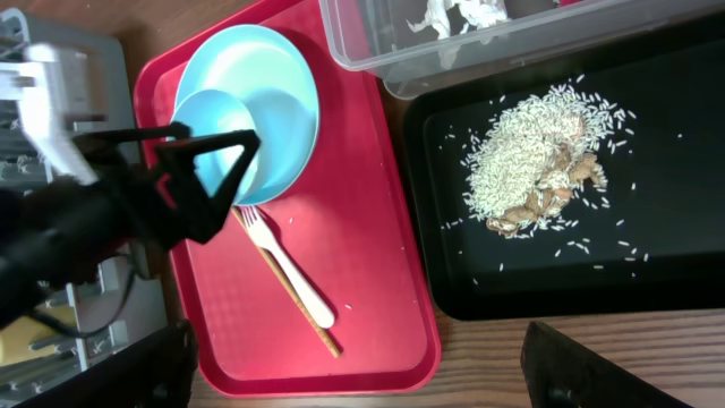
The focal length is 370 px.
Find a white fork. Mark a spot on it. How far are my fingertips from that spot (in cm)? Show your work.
Where the fingertips would meet: at (358, 338), depth ≈ 9.5 cm
White fork: at (257, 228), depth ≈ 39.7 cm
Forward = object depth − fingertip depth = 39.7 − 9.5 = 30.2 cm
Right of the fingertips ≈ -10.9 cm
Down from the fingertips ≈ -0.8 cm
Straight-line distance = √(forward² + right² + down²) = √(30.2² + (-10.9)² + (-0.8)²) = 32.1 cm
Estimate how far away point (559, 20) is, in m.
0.210
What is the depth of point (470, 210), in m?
0.323
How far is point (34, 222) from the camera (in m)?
0.205
